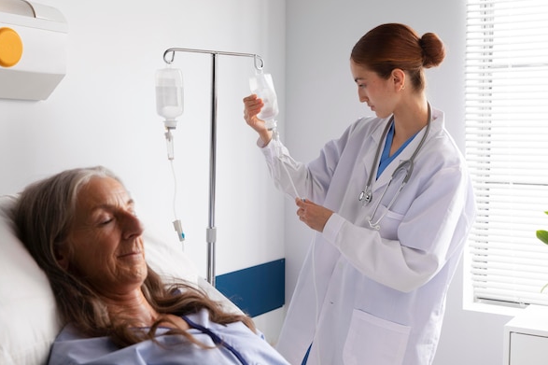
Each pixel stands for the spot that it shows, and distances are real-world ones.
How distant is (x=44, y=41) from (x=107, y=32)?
46 centimetres

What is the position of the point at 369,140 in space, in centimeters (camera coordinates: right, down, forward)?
(31, -14, 225)

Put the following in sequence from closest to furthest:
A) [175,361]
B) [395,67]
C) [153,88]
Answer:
[175,361] < [395,67] < [153,88]

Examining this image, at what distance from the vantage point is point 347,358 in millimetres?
2072

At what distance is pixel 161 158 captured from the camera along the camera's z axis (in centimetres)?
251

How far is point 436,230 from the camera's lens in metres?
1.95

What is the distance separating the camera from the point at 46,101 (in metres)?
2.03

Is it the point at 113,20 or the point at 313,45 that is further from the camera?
the point at 313,45

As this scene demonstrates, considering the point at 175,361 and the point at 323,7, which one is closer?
the point at 175,361

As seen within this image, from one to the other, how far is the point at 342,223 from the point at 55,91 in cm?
93

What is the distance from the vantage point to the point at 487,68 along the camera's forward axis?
113 inches

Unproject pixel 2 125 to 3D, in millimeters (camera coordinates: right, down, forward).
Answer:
(-743, -156, 1906)

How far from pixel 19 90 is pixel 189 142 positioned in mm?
882

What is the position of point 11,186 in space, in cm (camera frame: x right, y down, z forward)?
(-74, 1, 196)

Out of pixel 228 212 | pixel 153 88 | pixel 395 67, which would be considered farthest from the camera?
pixel 228 212

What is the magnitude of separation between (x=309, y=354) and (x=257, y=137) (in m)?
1.13

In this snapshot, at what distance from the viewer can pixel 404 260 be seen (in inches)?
77.3

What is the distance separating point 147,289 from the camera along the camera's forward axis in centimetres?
165

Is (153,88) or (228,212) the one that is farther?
(228,212)

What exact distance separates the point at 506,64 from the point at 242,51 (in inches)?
42.7

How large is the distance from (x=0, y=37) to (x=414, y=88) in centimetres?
116

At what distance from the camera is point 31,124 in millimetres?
1988

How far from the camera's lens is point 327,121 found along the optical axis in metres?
3.20
